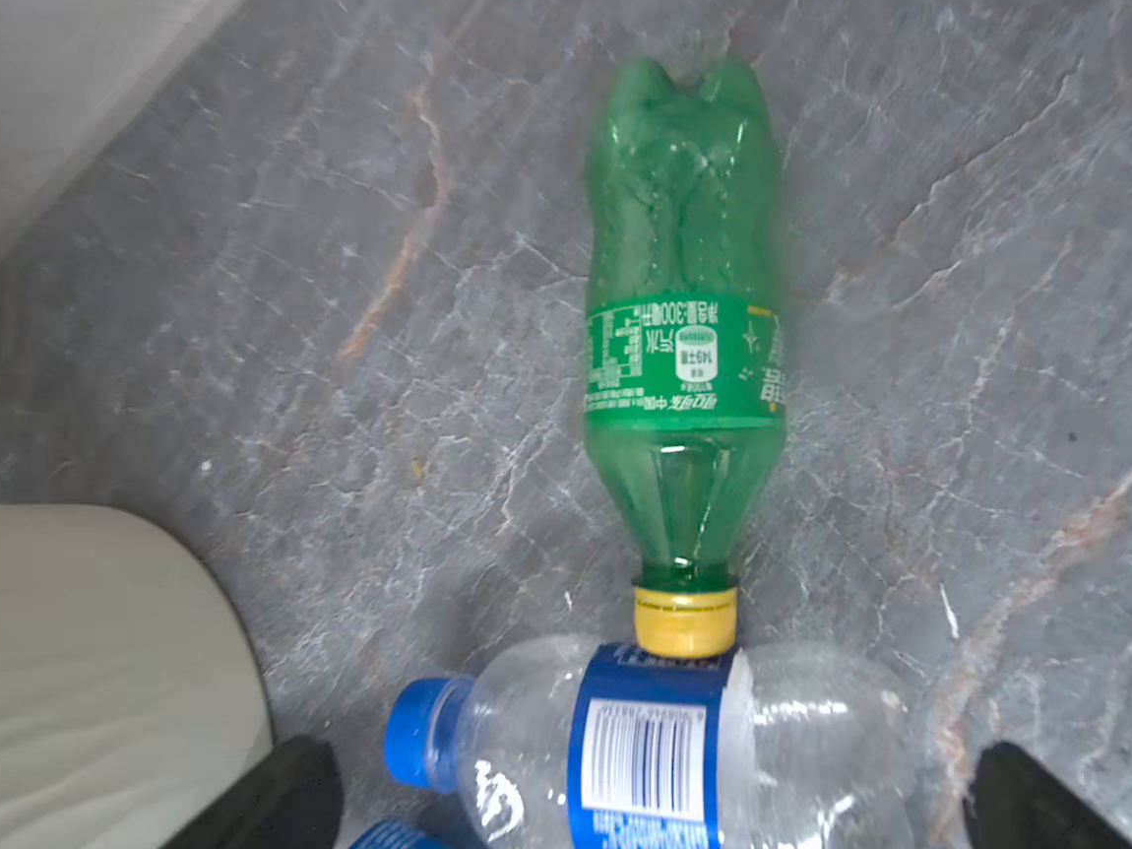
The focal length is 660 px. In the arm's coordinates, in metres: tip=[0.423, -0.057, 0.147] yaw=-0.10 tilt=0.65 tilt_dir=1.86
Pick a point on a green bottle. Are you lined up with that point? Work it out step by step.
Green bottle: at (684, 406)
Where the gripper would land if it went straight down: (742, 624)
Gap right in the image: about -0.011 m
Gap up in the image: about 0.057 m
Image right, in the arm's axes = (cos(yaw), sin(yaw)) = (cos(-0.10), sin(-0.10)) = (0.995, -0.100)
Image up, in the arm's axes = (-sin(yaw), cos(yaw)) = (0.100, 0.995)
Move = gap right * image right + gap up * image up = -0.011 * (0.995, -0.100) + 0.057 * (0.100, 0.995) = (-0.005, 0.058) m
New position = tip + move = (0.423, -0.057) + (-0.005, 0.058) = (0.418, 0.001) m
Distance to move = sqrt((-0.005)^2 + 0.058^2) = 0.058 m
Lined up (within 0.02 m)? 0.058 >= 0.02, so no
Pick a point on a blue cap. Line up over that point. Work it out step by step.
Blue cap: at (421, 730)
Where the gripper would land if it went straight down: (742, 624)
Gap right in the image: about -0.099 m
Gap up in the image: about -0.033 m
Image right, in the arm's axes = (cos(yaw), sin(yaw)) = (cos(-0.10), sin(-0.10)) = (0.995, -0.100)
Image up, in the arm's axes = (-sin(yaw), cos(yaw)) = (0.100, 0.995)
Move = gap right * image right + gap up * image up = -0.099 * (0.995, -0.100) + (-0.033) * (0.100, 0.995) = (-0.102, -0.023) m
New position = tip + move = (0.423, -0.057) + (-0.102, -0.023) = (0.321, -0.080) m
Distance to move = sqrt((-0.102)^2 + (-0.023)^2) = 0.105 m
Lined up to begin with (within 0.02 m)? 0.105 >= 0.02, so no
